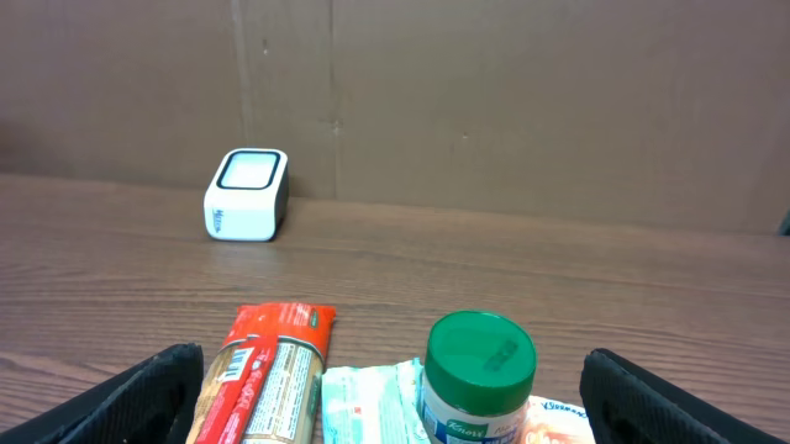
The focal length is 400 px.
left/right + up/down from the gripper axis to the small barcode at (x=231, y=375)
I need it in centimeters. Shift 10.9 centimeters left and 13.6 centimeters down.
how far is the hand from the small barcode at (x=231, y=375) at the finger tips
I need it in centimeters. 21.6 centimeters in a straight line.
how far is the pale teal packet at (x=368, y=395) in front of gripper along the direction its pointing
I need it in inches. 5.1 inches from the fingertips.
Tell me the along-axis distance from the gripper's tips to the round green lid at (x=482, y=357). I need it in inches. 4.2 inches forward.
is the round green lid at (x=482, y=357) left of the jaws no
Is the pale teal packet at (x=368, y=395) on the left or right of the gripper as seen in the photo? Left, no doubt.
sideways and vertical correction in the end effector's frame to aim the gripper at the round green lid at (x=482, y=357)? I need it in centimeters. Shift 5.2 centimeters right and 9.7 centimeters down.
